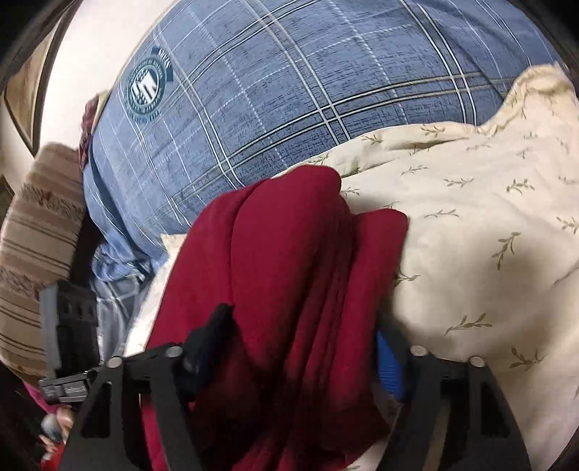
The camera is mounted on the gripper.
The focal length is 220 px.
Question: which of the point at x=391, y=269 and the point at x=119, y=288 does the camera see from farther away
Answer: point at x=119, y=288

Question: closest to cam between the point at x=373, y=196 and the point at x=460, y=344?
Answer: point at x=460, y=344

Question: Distance, the point at x=455, y=336 to the point at x=132, y=142, in centimetres? Digits only.
Answer: 53.0

